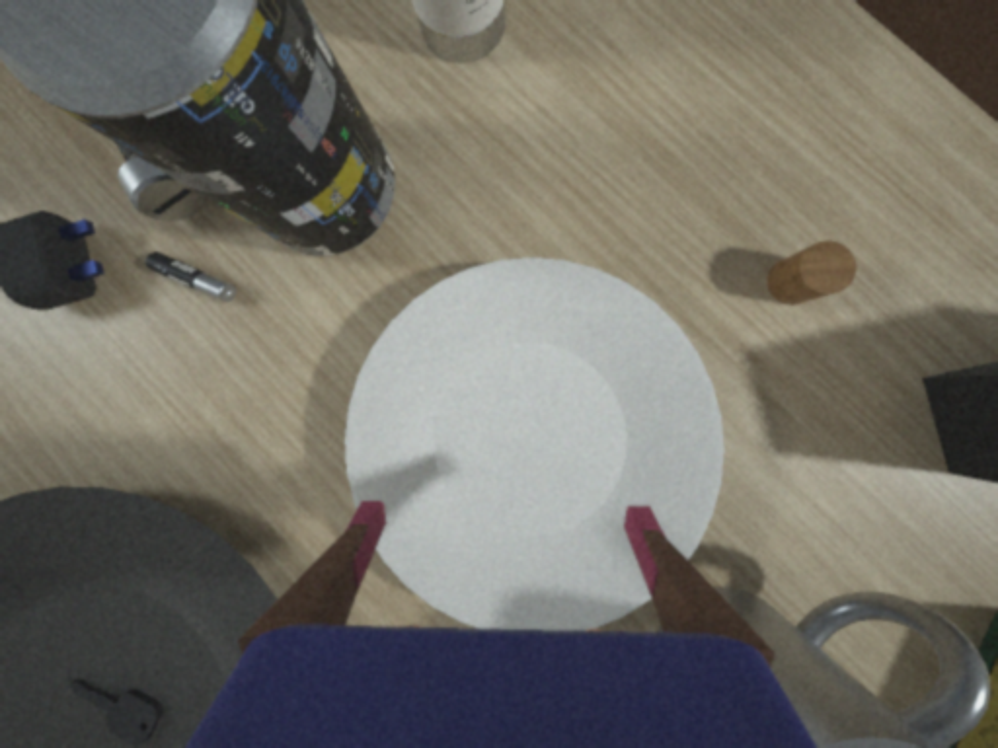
Q: Work out how much the end effector should move sideways and vertically to point at the bolt at (x=156, y=191). Round it. Don't use digits.
A: Left by seventeen centimetres, then up by eleven centimetres.
Q: How far am I from the plate at (x=533, y=443), measured at the fingertips? Round it. Don't use digits.
A: Six centimetres.
Q: Please report the distance between the fingertips and the cylinder at (x=811, y=273). Round it. Don't use digits.
A: Sixteen centimetres.
Q: With respect to the gripper, is the battery at (x=191, y=277) located on the left or on the right?
A: Left.
